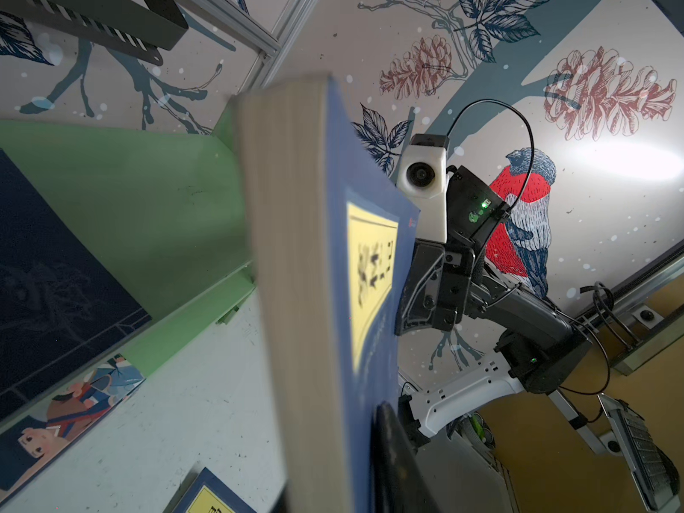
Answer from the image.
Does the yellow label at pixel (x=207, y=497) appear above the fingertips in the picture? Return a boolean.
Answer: False.
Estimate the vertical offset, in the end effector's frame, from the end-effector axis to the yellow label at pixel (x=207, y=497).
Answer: It's 339 millimeters down.
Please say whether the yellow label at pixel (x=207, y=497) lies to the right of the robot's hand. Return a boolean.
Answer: false
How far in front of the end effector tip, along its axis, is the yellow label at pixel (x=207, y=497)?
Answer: 136 millimeters or so.
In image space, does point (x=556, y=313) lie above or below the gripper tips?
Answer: In the photo, point (x=556, y=313) is above the gripper tips.
